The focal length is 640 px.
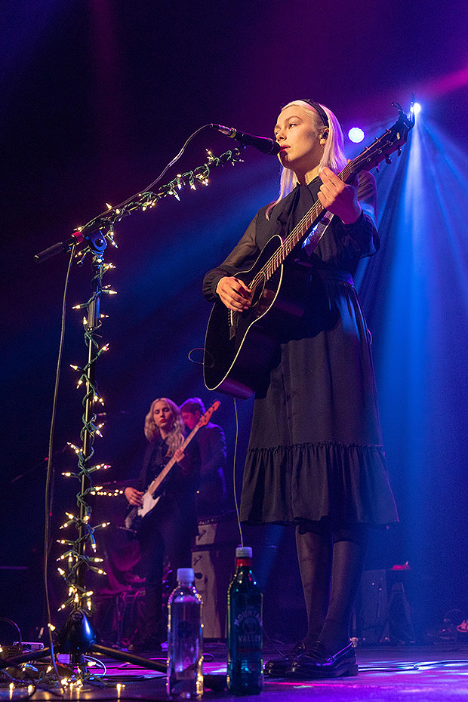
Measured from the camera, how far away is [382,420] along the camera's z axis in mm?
6520

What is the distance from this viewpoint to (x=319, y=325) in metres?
2.22

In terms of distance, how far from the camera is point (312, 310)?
2.24 m

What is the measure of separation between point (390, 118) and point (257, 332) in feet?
14.9

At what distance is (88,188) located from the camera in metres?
5.97

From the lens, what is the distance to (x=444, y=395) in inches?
252

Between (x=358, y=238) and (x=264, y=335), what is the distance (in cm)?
47

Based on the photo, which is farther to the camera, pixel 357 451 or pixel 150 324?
pixel 150 324

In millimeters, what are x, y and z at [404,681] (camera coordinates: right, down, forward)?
(478, 927, 1790)

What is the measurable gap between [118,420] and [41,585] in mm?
1983

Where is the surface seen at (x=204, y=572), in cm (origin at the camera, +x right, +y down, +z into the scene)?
(-25, 188, 541)

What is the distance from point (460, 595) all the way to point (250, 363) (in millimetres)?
4271

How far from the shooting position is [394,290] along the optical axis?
6598 mm

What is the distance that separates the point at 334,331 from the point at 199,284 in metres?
5.36

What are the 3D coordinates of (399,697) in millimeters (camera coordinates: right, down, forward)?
(380, 794, 1464)

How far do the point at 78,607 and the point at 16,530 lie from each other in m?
4.83

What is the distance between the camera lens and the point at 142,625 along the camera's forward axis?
15.3ft

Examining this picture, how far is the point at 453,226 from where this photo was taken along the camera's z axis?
644 cm

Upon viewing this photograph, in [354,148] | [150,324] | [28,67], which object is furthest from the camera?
[150,324]

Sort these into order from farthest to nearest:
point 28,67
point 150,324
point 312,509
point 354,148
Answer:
point 150,324 → point 354,148 → point 28,67 → point 312,509

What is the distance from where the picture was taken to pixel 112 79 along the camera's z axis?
16.9 feet

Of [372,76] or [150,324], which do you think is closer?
[372,76]

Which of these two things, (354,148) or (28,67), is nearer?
(28,67)
